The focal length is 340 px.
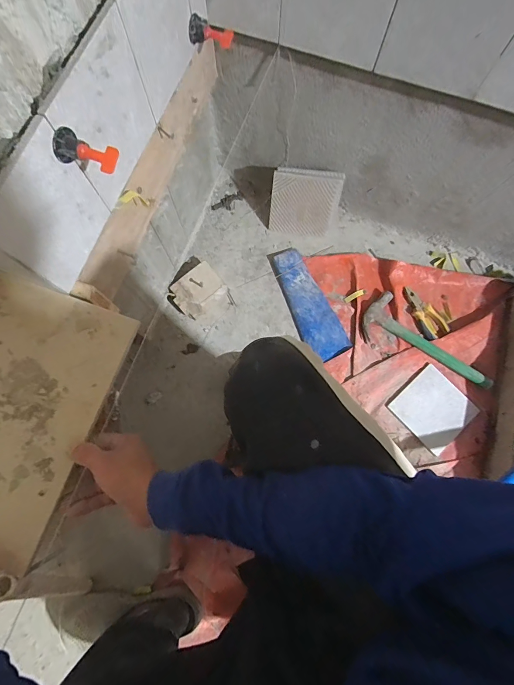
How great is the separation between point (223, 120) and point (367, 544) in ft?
2.600

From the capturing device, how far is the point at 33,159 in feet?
1.025

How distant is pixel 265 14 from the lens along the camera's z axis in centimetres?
48.4

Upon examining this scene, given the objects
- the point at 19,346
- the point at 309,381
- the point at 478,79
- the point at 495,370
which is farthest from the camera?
the point at 495,370

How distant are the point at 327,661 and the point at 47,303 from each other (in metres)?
0.512

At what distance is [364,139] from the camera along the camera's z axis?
65.0 cm

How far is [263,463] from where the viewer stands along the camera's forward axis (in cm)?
32.2

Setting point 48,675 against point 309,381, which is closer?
point 309,381

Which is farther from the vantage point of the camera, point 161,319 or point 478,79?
point 161,319

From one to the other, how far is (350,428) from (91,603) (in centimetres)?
66.5

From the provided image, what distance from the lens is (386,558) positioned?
281mm

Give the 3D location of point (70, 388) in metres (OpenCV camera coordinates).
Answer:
(-0.219, 0.054, 0.396)

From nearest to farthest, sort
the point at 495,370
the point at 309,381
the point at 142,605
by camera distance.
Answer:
the point at 309,381 < the point at 142,605 < the point at 495,370

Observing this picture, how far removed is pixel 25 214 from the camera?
0.324 m

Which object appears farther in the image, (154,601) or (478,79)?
(154,601)

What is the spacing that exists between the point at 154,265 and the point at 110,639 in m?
0.640

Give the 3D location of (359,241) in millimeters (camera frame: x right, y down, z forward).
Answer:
(261, -257, 861)

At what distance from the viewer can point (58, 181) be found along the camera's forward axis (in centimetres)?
34.8

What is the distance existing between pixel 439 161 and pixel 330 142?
0.211 metres

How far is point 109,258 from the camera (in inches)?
19.05

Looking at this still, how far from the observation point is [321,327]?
0.790 meters

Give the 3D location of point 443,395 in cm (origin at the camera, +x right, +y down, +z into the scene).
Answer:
(42.9, 12.1, 77.6)

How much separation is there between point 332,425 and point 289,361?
7.2 cm
